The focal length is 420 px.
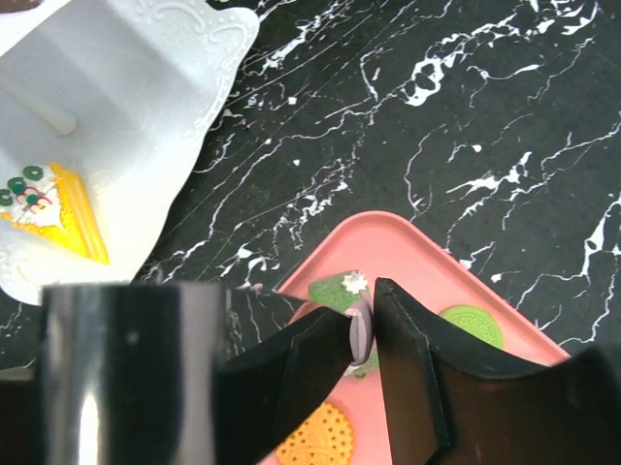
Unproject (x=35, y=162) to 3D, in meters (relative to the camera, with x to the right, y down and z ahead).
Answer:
(-0.205, -0.053, 0.318)

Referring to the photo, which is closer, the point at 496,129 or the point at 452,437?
the point at 452,437

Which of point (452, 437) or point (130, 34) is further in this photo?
point (130, 34)

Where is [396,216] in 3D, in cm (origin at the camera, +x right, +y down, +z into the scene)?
(5.5, -1.0, 26.9)

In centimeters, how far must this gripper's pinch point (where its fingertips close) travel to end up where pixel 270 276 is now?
13.7

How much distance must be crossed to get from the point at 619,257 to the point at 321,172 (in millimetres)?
202

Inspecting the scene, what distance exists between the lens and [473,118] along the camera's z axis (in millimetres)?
294

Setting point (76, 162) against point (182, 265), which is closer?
point (182, 265)

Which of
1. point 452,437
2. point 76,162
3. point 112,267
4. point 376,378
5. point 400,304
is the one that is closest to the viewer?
point 452,437

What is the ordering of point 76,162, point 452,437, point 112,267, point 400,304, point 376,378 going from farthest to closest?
point 76,162, point 112,267, point 376,378, point 400,304, point 452,437

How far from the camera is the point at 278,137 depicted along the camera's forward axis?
306 millimetres

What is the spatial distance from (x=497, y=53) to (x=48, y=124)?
0.340 meters

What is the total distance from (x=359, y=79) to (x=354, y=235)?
0.119 m

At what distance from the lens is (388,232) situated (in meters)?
0.277

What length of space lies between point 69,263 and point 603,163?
1.213ft

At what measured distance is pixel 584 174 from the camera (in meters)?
0.277

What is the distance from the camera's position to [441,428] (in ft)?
0.217

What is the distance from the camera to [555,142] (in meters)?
0.284

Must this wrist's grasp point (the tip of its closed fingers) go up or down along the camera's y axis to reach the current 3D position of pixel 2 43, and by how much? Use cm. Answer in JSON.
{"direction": "up", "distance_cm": 9.5}

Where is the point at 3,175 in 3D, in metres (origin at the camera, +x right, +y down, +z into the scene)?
(-0.229, -0.042, 0.317)

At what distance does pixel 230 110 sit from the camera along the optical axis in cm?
31.4

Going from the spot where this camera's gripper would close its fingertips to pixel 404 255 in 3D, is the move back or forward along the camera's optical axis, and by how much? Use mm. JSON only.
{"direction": "forward", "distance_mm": 124}

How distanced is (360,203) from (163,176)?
0.138m

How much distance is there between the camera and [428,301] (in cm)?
26.5

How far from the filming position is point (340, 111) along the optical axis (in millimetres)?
305

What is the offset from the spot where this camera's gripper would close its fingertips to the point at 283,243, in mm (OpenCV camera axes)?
(-14, -12, 138)

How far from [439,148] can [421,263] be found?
8.4 cm
